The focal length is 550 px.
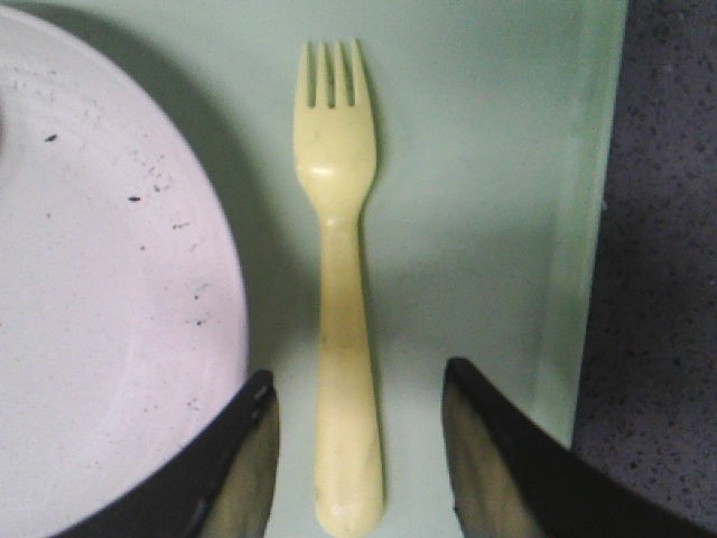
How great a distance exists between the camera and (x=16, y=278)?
0.183 meters

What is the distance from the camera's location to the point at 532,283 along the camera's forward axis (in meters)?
0.178

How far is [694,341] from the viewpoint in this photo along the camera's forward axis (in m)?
0.179

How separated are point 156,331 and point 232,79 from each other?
0.086 m

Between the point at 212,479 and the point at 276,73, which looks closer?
the point at 212,479

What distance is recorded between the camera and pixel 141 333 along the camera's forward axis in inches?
7.13

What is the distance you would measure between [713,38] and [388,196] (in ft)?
0.379

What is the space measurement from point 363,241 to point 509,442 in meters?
0.107

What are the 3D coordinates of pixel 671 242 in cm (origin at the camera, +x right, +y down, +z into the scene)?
(10.2, -0.4, 17.9)

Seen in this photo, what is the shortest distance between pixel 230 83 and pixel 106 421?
11.8 cm

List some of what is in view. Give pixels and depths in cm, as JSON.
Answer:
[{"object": "yellow fork", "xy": [338, 291], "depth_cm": 17.7}, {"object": "cream-white speckled plate", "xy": [102, 291], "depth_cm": 18.2}]

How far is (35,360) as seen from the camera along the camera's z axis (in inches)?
7.20

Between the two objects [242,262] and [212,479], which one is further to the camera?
[242,262]

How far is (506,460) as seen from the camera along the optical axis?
0.252 ft

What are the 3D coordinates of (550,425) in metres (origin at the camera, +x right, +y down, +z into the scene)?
(0.061, 0.053, 0.173)

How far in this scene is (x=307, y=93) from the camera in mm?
175

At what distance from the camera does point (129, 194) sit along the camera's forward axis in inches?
7.08
